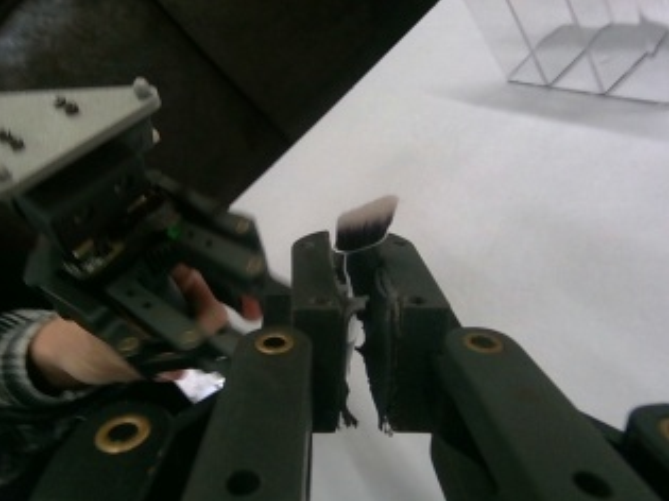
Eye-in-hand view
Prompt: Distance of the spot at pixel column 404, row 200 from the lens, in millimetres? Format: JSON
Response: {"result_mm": 335}

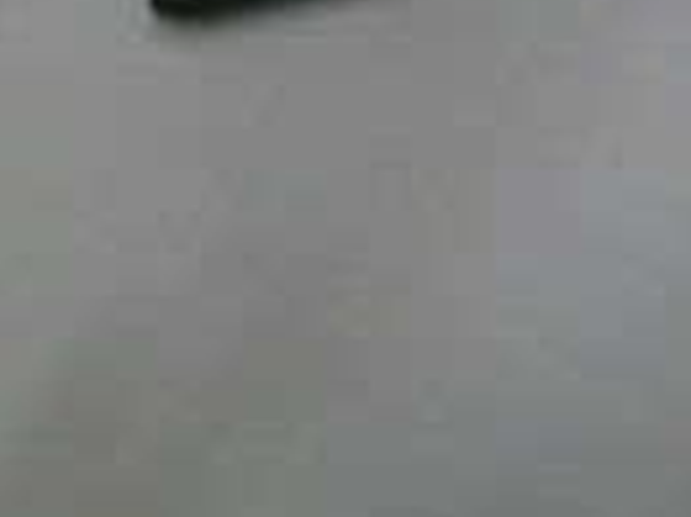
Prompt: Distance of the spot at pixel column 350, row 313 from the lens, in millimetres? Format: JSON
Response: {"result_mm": 159}

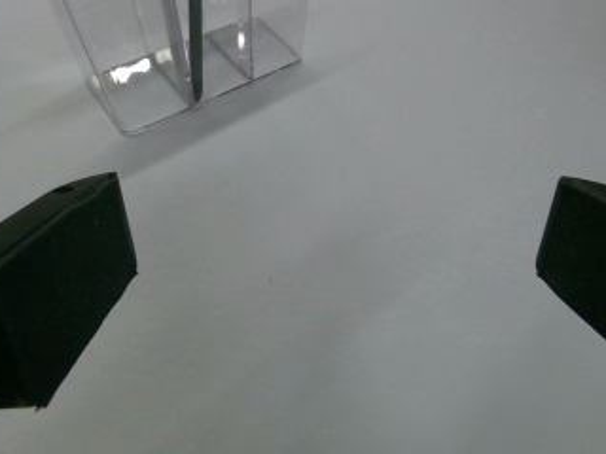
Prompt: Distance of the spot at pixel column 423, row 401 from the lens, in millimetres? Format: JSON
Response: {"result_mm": 170}

